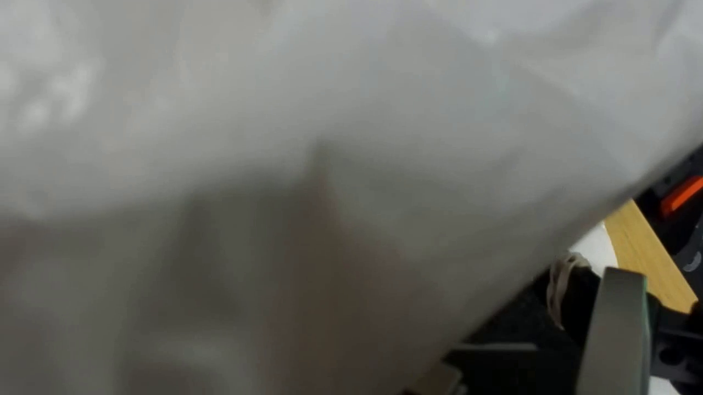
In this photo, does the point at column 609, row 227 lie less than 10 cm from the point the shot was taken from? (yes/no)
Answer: no
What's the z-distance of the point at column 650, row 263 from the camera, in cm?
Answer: 21 cm
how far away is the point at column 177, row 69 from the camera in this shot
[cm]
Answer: 16 cm
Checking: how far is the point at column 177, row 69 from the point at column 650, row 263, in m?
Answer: 0.25 m
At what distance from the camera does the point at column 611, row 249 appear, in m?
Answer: 0.20 m
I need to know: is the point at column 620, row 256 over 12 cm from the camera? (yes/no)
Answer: yes
